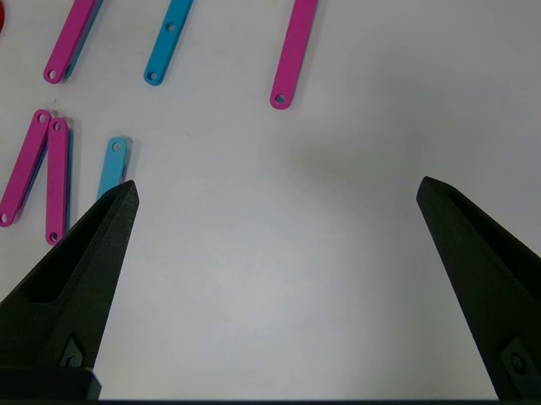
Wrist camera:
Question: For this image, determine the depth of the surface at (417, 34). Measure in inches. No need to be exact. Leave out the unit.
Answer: 13

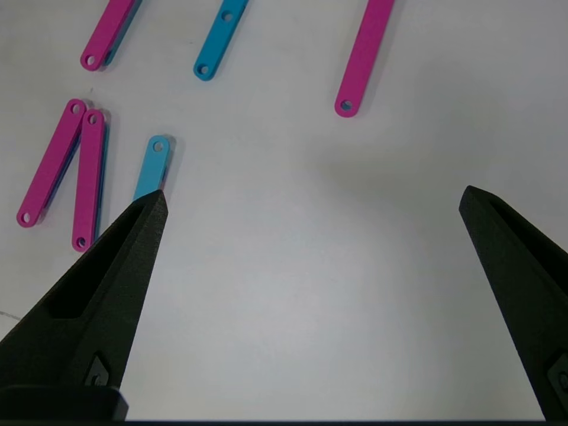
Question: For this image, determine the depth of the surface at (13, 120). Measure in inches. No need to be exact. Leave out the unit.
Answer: 15

